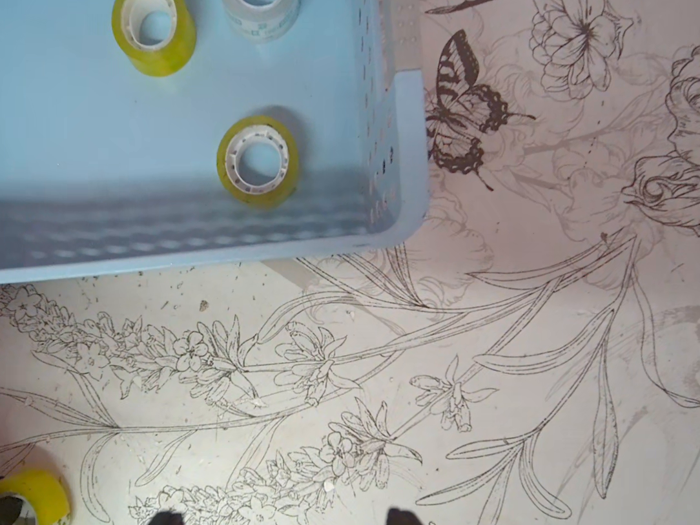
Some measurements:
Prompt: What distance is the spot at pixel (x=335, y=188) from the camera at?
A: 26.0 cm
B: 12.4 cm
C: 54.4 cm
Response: A

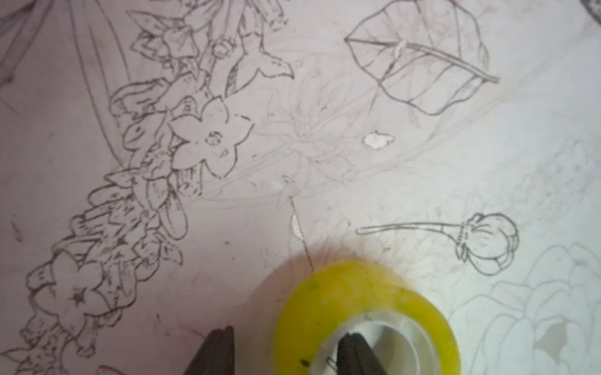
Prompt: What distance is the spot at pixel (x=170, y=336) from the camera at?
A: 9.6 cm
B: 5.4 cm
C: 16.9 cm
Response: A

